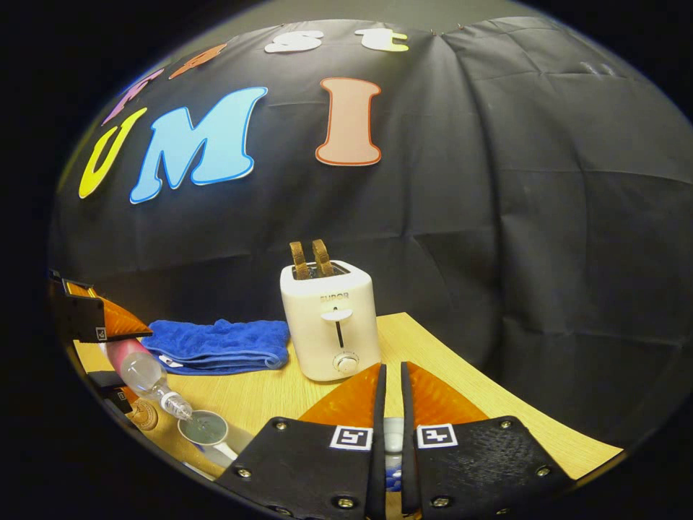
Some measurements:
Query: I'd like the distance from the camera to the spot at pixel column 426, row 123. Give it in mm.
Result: About 483 mm.
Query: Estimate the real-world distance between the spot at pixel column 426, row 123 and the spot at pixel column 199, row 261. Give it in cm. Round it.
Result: 66 cm or so.
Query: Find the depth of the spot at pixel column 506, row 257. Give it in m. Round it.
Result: 0.38 m from the camera.
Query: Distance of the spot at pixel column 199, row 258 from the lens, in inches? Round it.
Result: About 17 in from the camera.
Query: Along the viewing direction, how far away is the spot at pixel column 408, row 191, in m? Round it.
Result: Estimated at 0.52 m.
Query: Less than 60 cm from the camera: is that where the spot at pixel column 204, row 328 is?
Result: Yes
